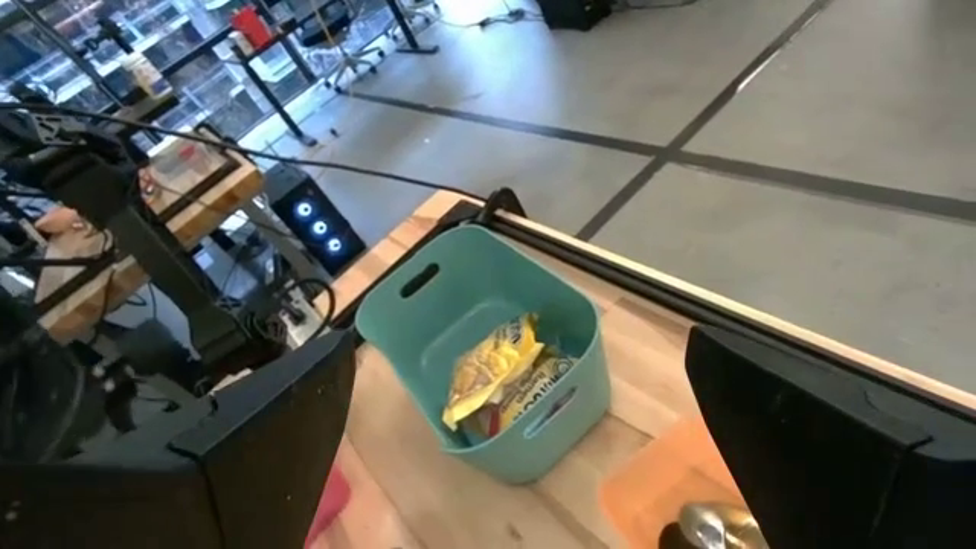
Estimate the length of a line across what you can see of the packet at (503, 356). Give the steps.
Actual span: about 11.5 cm
Edges: (447, 402), (535, 331)
Span in the image = sqrt((535 - 447)^2 + (402 - 331)^2) = 113 px
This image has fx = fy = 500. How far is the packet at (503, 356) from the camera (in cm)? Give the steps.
Distance from the camera = focal length * actual span / span in the image = 500 * 11.5 / 113 = 50.9 cm
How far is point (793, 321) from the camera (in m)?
1.344
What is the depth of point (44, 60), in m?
3.010
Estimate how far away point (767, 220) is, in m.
1.618
